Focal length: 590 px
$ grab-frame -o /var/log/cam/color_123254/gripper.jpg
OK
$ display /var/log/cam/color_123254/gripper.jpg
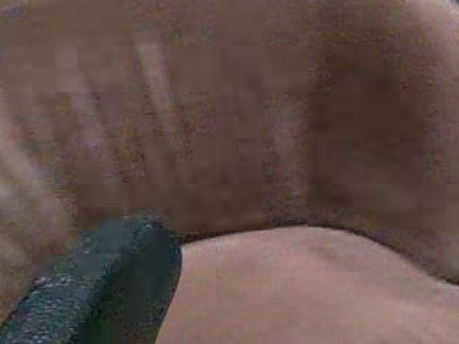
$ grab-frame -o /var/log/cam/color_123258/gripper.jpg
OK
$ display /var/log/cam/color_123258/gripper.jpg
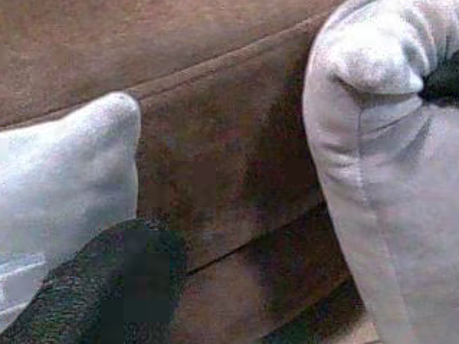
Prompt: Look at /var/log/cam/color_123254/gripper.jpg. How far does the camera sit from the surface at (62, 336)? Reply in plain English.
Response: The picture puts the surface at (62, 336) at a depth of 0.067 metres.

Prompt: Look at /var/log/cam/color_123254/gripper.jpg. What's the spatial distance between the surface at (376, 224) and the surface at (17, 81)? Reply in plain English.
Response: The distance separating the surface at (376, 224) and the surface at (17, 81) is roughly 0.460 metres.

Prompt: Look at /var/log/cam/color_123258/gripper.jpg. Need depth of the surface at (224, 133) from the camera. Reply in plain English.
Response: Along the camera's viewing axis, the surface at (224, 133) is 0.322 metres out.

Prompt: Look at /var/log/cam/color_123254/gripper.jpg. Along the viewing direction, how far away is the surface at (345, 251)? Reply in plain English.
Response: The depth of the surface at (345, 251) is 0.729 metres.

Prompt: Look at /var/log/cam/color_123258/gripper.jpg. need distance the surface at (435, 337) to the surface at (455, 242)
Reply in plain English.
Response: The actual distance between the surface at (435, 337) and the surface at (455, 242) is close to 0.070 metres.

